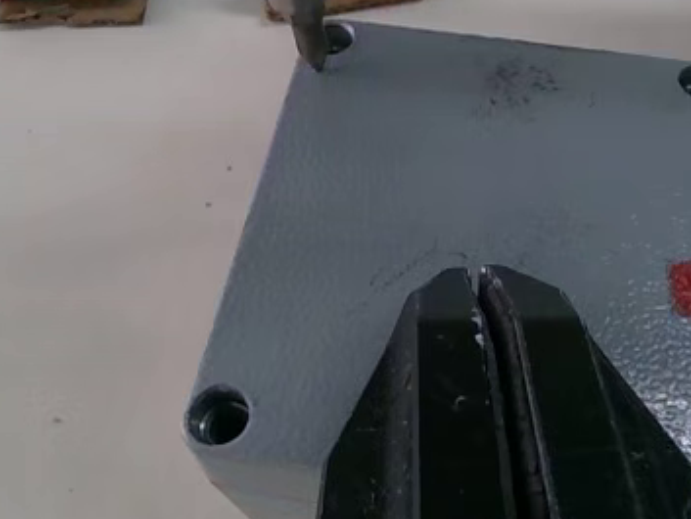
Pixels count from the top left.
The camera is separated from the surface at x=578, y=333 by 8 cm.
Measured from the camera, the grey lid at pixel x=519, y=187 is 11 cm away.
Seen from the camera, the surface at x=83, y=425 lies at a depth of 15 cm.
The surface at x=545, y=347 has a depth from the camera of 8 cm.
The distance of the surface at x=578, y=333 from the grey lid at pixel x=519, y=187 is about 4 cm.
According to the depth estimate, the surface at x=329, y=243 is 11 cm from the camera.
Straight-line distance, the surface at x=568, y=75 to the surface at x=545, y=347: 6 cm.
